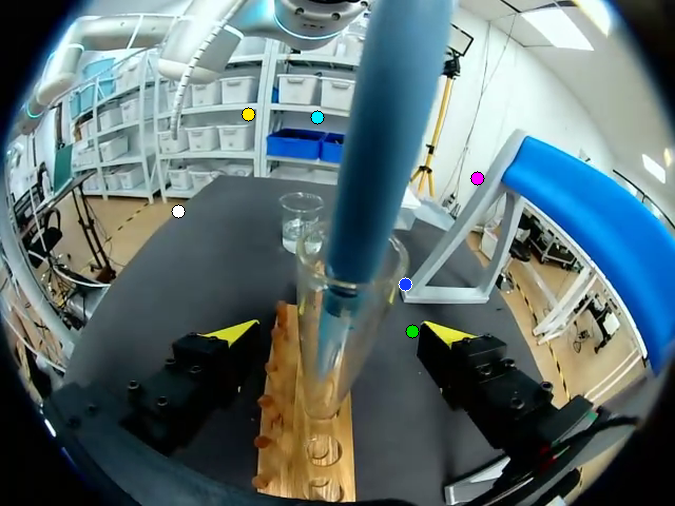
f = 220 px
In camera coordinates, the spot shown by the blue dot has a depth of 33.4 centimetres.
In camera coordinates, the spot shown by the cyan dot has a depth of 191.0 centimetres.
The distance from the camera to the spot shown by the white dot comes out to 40.5 centimetres.
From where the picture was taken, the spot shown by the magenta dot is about 224.3 centimetres away.
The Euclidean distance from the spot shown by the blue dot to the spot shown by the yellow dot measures 220.3 centimetres.
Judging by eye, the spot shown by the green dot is 26.5 centimetres from the camera.
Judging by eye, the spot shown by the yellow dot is 175.6 centimetres from the camera.
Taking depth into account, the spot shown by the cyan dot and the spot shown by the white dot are 191.6 centimetres apart.
